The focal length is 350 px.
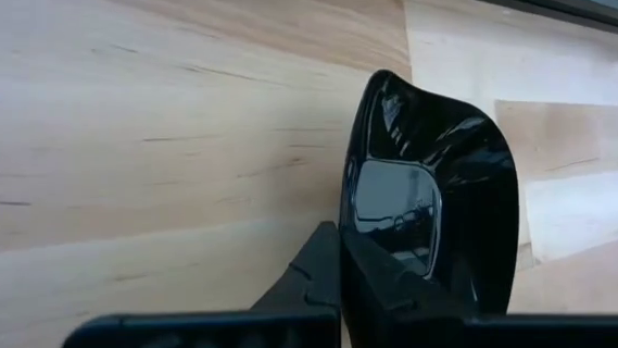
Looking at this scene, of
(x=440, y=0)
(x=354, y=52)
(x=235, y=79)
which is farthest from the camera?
(x=440, y=0)

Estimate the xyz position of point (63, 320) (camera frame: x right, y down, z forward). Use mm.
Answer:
(-64, 38, 90)

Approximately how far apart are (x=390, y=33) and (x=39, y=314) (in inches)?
6.07

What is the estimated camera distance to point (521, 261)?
17.6 cm

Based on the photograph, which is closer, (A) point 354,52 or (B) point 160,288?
(B) point 160,288

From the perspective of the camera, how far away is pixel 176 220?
0.10 meters

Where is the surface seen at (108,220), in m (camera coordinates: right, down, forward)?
(-0.056, 0.013, 0.097)

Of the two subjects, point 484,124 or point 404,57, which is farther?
point 404,57

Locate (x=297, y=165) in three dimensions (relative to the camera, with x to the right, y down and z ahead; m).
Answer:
(-0.004, -0.003, 0.124)

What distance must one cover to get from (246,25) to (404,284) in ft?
0.32

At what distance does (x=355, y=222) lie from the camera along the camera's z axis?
0.11 metres

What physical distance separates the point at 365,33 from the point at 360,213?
7.8 centimetres

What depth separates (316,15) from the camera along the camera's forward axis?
0.441ft

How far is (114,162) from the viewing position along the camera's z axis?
9.9 cm

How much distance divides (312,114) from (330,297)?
0.08 m

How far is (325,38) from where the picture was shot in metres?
0.14

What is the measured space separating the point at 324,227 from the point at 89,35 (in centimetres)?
8.6

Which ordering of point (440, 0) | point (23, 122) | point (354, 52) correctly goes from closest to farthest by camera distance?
point (23, 122) → point (354, 52) → point (440, 0)

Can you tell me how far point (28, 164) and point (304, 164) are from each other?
79 millimetres

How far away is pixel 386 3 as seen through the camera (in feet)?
0.50

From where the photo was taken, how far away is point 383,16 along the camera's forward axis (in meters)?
0.15

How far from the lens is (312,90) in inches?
5.14

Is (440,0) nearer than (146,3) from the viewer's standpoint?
No
